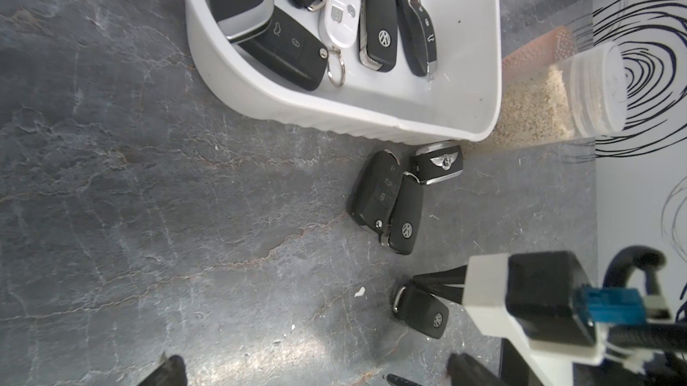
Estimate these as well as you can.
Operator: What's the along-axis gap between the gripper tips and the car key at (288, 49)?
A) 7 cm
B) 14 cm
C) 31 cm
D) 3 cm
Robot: B) 14 cm
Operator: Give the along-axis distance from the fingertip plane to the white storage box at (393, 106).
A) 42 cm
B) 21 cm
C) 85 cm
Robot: B) 21 cm
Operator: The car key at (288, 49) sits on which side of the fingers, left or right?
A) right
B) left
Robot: B) left
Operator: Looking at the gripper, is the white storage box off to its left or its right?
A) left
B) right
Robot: B) right
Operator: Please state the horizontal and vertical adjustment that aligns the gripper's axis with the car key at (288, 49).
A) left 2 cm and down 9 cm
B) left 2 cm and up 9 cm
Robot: B) left 2 cm and up 9 cm
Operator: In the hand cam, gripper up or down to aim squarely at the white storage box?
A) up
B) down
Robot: A) up
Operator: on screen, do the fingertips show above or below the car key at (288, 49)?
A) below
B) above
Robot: A) below
